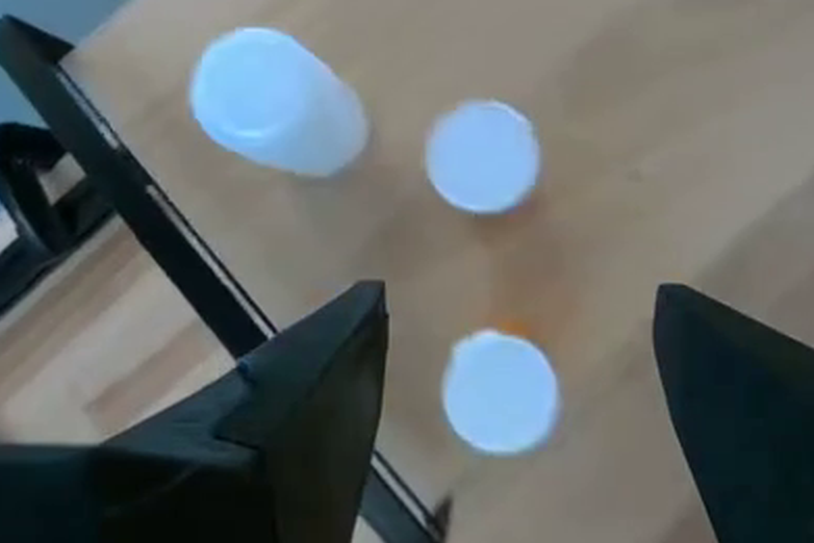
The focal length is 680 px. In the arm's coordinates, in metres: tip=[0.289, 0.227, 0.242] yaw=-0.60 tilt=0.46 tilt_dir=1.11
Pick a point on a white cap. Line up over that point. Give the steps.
White cap: pixel (498, 390)
Going straight down, the gripper lands at: (529, 294)
Gap right in the image: about -0.007 m
Gap up in the image: about -0.020 m
Image right, in the arm's axes = (cos(yaw), sin(yaw)) = (cos(-0.60), sin(-0.60)) = (0.825, -0.565)
Image up, in the arm's axes = (-sin(yaw), cos(yaw)) = (0.565, 0.825)
Move = gap right * image right + gap up * image up = -0.007 * (0.825, -0.565) + (-0.020) * (0.565, 0.825) = (-0.017, -0.013) m
New position = tip + move = (0.289, 0.227) + (-0.017, -0.013) = (0.272, 0.214) m
Length of the move = sqrt((-0.017)^2 + (-0.013)^2) = 0.021 m
Lined up before the move (within 0.02 m)? 0.021 >= 0.02, so no
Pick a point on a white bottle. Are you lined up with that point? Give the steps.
White bottle: pixel (275, 109)
Going straight down, the gripper lands at: (529, 294)
Gap right in the image: about -0.061 m
Gap up in the image: about 0.047 m
Image right, in the arm's axes = (cos(yaw), sin(yaw)) = (cos(-0.60), sin(-0.60)) = (0.825, -0.565)
Image up, in the arm's axes = (-sin(yaw), cos(yaw)) = (0.565, 0.825)
Move = gap right * image right + gap up * image up = -0.061 * (0.825, -0.565) + 0.047 * (0.565, 0.825) = (-0.024, 0.073) m
New position = tip + move = (0.289, 0.227) + (-0.024, 0.073) = (0.265, 0.300) m
Length of the move = sqrt((-0.024)^2 + 0.073^2) = 0.077 m
Lined up (within 0.02 m)? 0.077 >= 0.02, so no
